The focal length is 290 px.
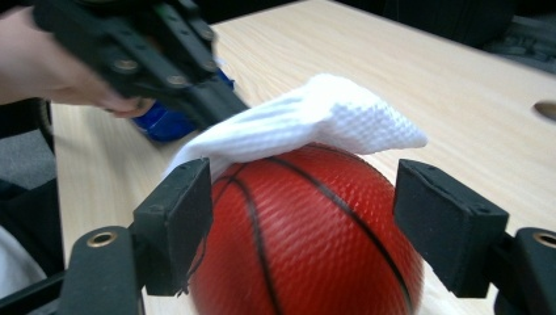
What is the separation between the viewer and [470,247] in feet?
0.20

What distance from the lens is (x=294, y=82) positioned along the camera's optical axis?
0.42 metres

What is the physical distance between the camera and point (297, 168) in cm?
13.1

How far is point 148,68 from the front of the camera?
0.13 metres

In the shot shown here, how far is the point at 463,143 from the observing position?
30.6cm

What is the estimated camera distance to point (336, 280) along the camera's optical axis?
0.361ft

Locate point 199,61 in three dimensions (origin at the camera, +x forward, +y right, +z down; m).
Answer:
(0.148, -0.040, -0.050)

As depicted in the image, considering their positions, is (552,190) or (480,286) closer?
(480,286)

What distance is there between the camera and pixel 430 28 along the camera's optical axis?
63.89 inches

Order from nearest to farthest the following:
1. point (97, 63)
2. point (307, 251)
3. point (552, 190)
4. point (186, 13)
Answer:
point (307, 251) < point (97, 63) < point (186, 13) < point (552, 190)

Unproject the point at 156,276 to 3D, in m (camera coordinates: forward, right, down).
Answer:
(0.067, -0.029, 0.028)

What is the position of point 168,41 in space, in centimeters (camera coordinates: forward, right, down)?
(15.6, -6.0, -6.4)

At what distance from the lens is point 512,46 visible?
5.814 ft

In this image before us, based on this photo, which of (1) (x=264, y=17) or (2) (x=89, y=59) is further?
(1) (x=264, y=17)

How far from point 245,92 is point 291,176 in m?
0.30

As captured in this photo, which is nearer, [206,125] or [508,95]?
[206,125]

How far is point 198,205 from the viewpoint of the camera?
0.08m

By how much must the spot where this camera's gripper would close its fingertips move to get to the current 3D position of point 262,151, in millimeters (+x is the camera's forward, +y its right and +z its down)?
(9, -15, -9)

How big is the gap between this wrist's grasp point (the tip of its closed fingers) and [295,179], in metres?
0.01

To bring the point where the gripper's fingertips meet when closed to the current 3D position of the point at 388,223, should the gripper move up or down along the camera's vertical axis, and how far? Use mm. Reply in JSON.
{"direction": "down", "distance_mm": 19}

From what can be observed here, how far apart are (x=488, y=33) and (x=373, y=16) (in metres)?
1.67

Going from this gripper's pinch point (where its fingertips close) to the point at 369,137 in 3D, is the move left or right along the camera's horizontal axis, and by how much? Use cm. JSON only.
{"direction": "right", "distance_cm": 3.2}

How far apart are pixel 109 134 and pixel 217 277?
0.30 m

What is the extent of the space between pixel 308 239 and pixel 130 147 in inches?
11.40

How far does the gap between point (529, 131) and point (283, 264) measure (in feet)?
1.15

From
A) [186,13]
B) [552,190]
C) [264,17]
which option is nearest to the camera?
[186,13]

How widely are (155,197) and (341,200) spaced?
3.01 inches
